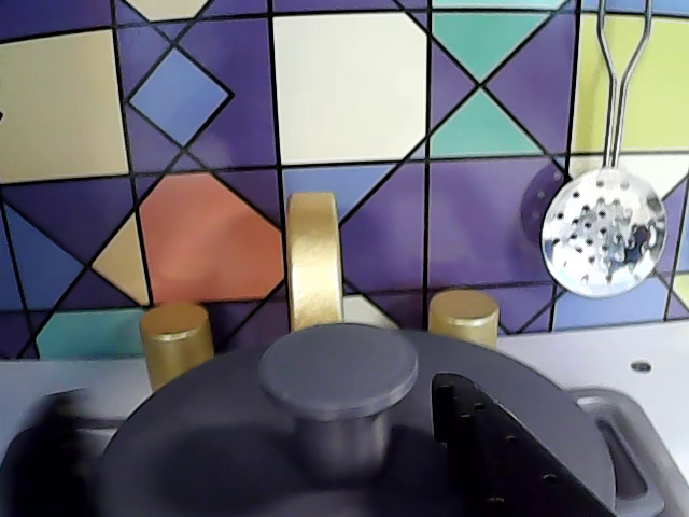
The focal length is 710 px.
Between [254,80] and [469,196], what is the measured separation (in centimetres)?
10.0

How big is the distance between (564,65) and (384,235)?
10.1 cm

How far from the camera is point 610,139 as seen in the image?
0.290 meters

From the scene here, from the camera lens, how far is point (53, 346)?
31.4 centimetres

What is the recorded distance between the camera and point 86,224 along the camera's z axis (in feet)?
0.941

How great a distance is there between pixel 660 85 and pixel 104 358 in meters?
0.271

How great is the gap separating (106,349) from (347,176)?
0.449ft

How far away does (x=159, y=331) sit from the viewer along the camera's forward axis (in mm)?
270

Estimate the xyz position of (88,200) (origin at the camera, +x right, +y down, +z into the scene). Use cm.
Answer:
(-11.4, -2.2, 28.2)

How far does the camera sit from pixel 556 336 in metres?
0.333

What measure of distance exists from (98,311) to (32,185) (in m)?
0.062

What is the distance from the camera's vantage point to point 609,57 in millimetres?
276

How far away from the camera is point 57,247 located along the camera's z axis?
0.291m

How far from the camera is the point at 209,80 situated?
0.266 metres

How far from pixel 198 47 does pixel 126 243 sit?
88mm

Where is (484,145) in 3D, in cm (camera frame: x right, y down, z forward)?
(4.7, -4.4, 28.7)

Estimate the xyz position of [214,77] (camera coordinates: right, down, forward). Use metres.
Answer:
(-0.059, -0.068, 0.266)

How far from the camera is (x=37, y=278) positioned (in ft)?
0.976
